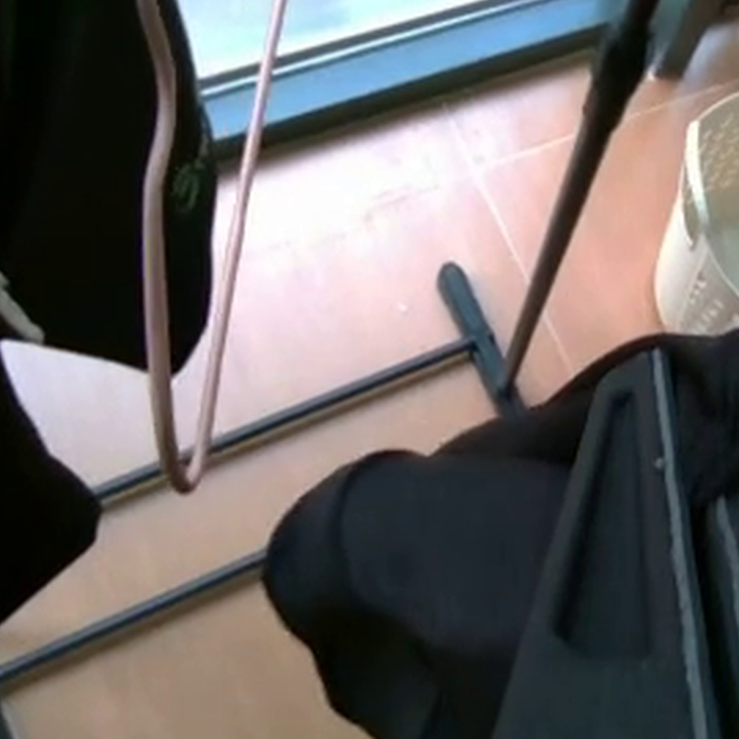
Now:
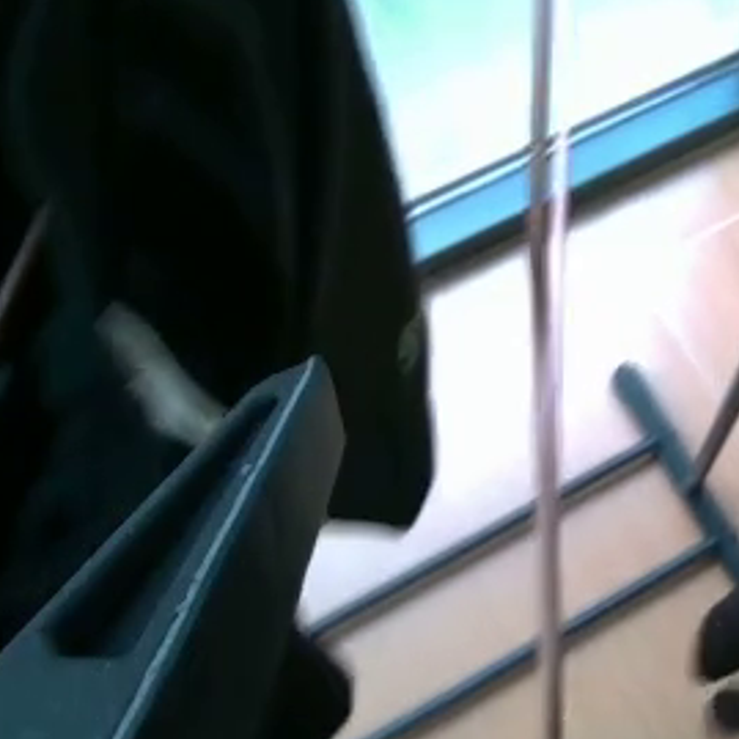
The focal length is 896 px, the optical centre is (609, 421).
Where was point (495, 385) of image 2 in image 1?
[317, 268]
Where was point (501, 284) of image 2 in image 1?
[337, 169]
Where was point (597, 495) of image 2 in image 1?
[407, 388]
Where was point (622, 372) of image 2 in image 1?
[447, 271]
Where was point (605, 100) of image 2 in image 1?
out of view
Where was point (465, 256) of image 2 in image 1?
[301, 132]
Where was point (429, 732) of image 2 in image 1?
[209, 603]
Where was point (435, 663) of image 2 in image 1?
[223, 537]
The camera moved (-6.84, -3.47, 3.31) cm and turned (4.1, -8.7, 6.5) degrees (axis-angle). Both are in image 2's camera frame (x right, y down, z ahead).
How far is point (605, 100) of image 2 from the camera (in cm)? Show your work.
Match in image 1: out of view, so can't triangulate
Depth ≈ 138.4 cm
